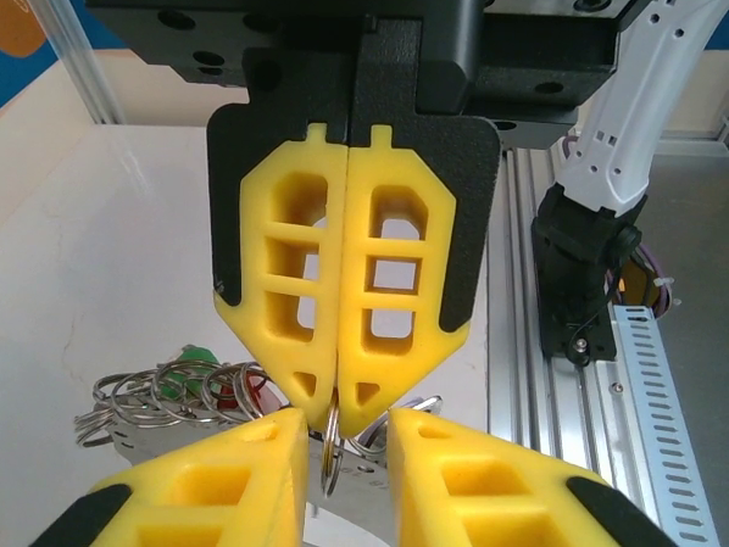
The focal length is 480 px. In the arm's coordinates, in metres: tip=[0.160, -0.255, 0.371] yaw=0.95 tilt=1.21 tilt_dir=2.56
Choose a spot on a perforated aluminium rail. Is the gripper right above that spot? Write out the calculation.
Perforated aluminium rail: at (682, 501)
Spot straight below the gripper: (350, 441)
Error right in the picture ≈ 0.238 m
Error up in the picture ≈ 0.083 m (measured in the arm's xy plane; from this camera angle, the point appears below the landing spot)
Picture right, in the arm's axes = (cos(yaw), sin(yaw)) = (cos(0.95), sin(0.95)) = (0.582, 0.813)
Picture up, in the arm's axes = (-sin(yaw), cos(yaw)) = (-0.813, 0.582)
Move = error right × picture right + error up × picture up = 0.238 × (0.582, 0.813) + 0.083 × (-0.813, 0.582) = (0.071, 0.242) m
Target = tip + move = (0.160, -0.255) + (0.071, 0.242) = (0.231, -0.013) m
Distance to move = √(0.071² + 0.242²) = 0.252 m
Lined up (within 0.02 m)? 0.252 ≥ 0.02, so no
